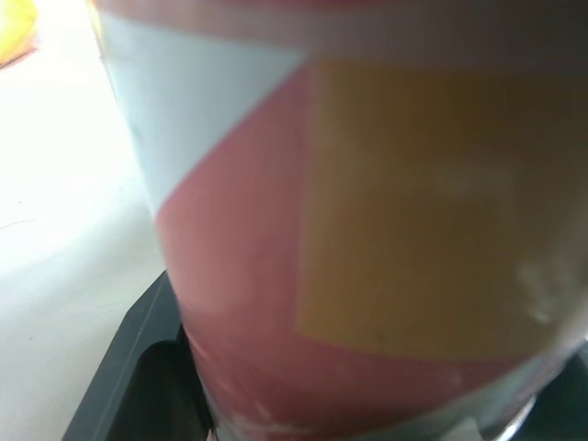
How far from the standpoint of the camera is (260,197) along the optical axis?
0.187 feet

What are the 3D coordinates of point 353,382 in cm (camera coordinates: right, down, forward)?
(1.0, 2.8, 6.2)

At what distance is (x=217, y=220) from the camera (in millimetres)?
62

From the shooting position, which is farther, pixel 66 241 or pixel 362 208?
pixel 66 241

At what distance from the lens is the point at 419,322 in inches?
2.27

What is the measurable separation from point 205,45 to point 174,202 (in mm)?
29

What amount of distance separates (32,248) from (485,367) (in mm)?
136

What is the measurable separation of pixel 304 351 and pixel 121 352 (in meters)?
0.032

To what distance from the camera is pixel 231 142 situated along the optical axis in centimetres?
5.9

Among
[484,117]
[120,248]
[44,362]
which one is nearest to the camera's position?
[484,117]

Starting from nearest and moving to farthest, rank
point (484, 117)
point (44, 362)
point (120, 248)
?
point (484, 117) → point (44, 362) → point (120, 248)

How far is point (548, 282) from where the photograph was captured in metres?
0.063

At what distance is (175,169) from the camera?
67mm

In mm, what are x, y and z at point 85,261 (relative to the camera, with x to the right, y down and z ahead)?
(-68, 13, 117)

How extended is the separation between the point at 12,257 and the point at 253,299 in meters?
0.102

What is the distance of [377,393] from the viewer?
0.204ft

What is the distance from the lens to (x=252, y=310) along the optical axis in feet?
0.204

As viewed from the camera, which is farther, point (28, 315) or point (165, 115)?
point (28, 315)

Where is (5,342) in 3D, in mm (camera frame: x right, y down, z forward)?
(-75, 32, 93)

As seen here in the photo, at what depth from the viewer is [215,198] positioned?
2.42 inches

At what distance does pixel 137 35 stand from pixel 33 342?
0.082 metres
